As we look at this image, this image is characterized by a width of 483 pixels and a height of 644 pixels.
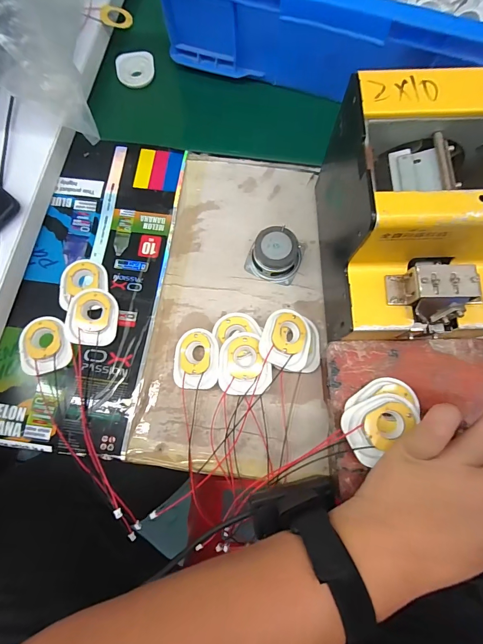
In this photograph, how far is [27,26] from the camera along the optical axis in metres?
0.28

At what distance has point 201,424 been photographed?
0.32m

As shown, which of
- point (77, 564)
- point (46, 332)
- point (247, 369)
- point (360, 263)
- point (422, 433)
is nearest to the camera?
point (422, 433)

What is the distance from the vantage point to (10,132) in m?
0.37

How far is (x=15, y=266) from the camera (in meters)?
0.35

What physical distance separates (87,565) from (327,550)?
34.5 cm

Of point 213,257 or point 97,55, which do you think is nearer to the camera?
point 213,257

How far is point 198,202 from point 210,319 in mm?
139

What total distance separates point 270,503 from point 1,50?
0.43m

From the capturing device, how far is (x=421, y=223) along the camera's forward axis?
213 mm

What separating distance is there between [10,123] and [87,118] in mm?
115

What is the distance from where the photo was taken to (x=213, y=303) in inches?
13.94

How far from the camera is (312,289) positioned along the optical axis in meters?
0.36

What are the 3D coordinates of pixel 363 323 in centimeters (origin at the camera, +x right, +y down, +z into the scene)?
(9.7, 0.1, 26.3)

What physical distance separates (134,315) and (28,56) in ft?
0.79

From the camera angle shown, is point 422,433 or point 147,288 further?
point 147,288

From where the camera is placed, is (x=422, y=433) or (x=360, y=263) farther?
(x=360, y=263)

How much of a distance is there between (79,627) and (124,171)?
406 millimetres

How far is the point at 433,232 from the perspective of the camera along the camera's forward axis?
0.735 ft

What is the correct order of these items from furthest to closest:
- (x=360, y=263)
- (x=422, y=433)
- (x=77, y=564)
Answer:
(x=77, y=564), (x=360, y=263), (x=422, y=433)

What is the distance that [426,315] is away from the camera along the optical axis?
269 millimetres

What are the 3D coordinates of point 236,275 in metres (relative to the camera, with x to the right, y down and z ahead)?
(-0.005, -0.051, 0.364)

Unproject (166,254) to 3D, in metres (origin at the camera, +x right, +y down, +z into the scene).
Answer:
(-0.083, -0.074, 0.370)
